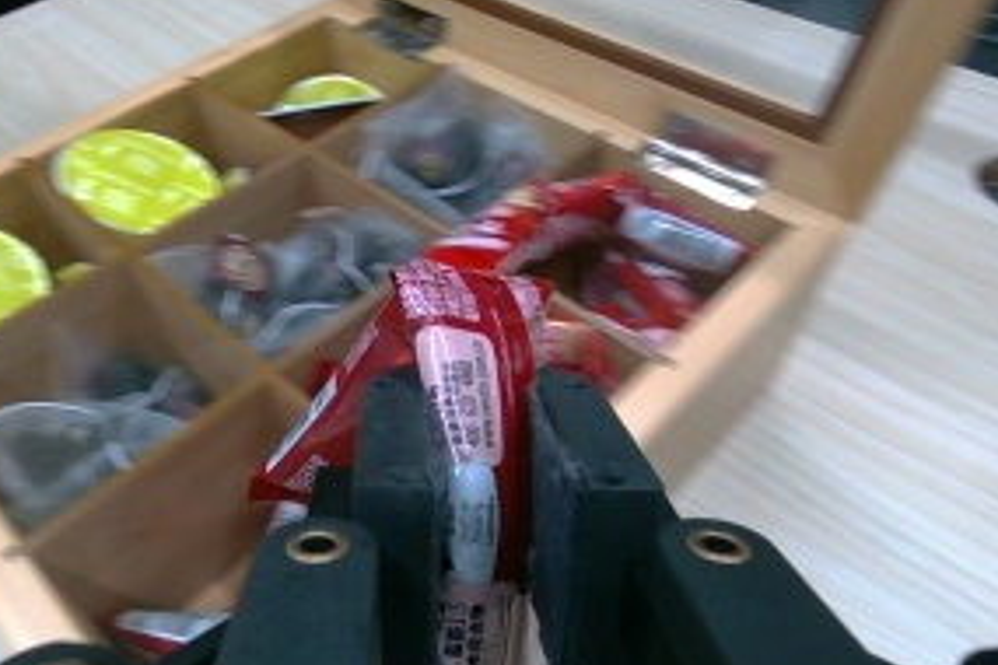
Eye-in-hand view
Q1. Would nudging the camera rightward bring the small hinge at (695,155) closer to the middle of the view?
A1. Yes

Q2. Is the right half of the image free of the part of the box at (145,544)?
A2. Yes

Q3. Would the camera flash's light be weaker by the time it reached the small hinge at (695,155) than at the lid at (663,15)?
A3. No

